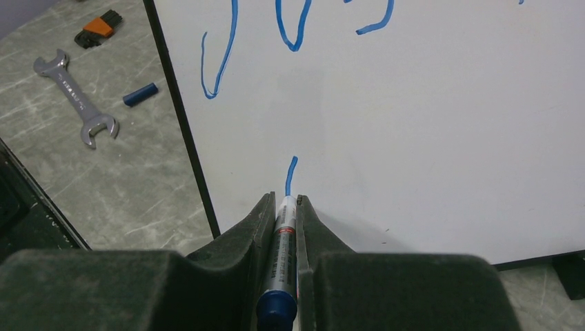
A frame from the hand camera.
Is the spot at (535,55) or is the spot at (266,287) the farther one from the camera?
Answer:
That would be the spot at (535,55).
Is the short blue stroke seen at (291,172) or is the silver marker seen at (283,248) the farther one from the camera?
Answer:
That would be the short blue stroke.
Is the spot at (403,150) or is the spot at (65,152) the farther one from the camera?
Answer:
That would be the spot at (65,152).
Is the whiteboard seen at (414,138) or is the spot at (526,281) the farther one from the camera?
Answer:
That would be the spot at (526,281).
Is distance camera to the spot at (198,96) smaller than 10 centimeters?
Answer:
Nope.
